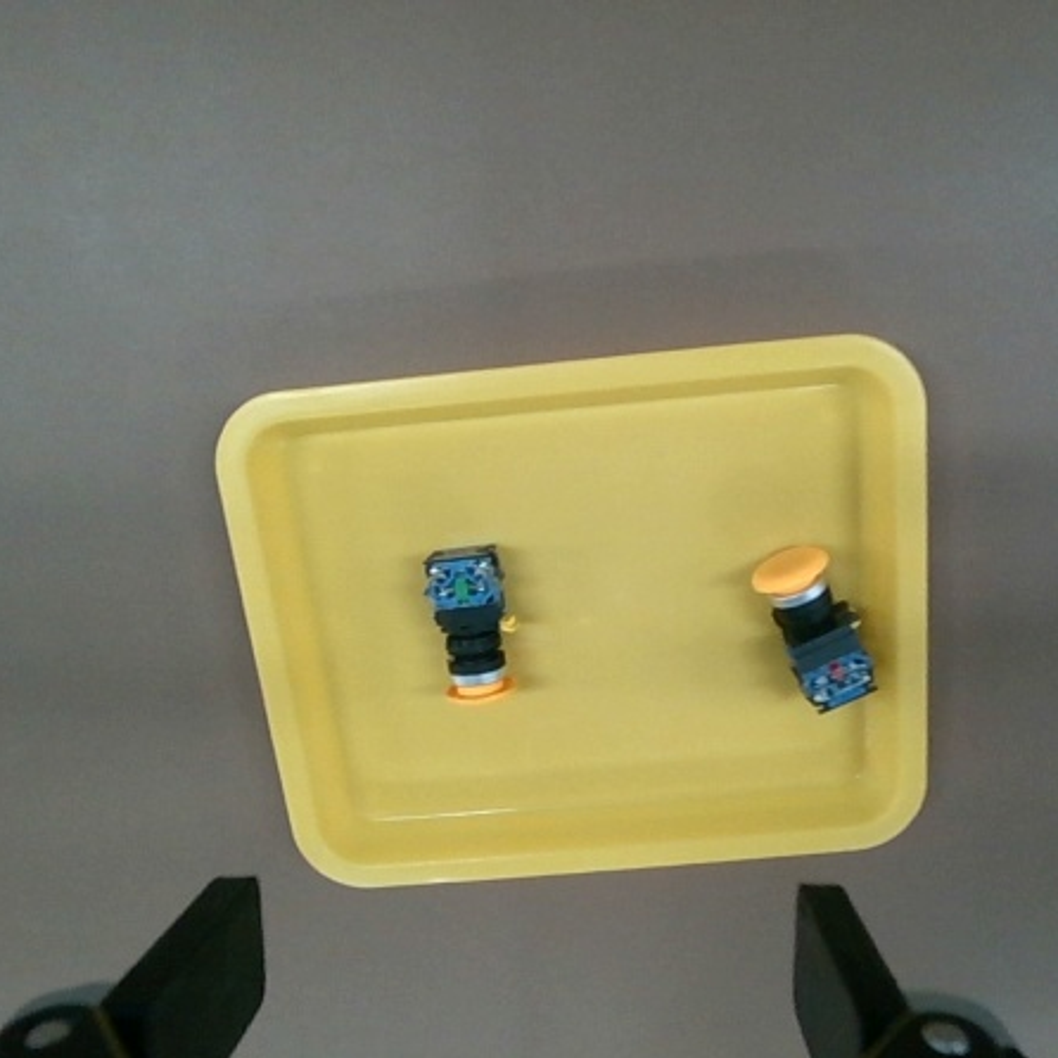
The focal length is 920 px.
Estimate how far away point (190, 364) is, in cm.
44.8
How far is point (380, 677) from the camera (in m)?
0.489
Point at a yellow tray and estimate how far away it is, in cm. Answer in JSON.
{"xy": [632, 485], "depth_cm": 45.9}
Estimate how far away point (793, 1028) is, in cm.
54.1
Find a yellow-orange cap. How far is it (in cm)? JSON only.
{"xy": [795, 568], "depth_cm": 44.4}
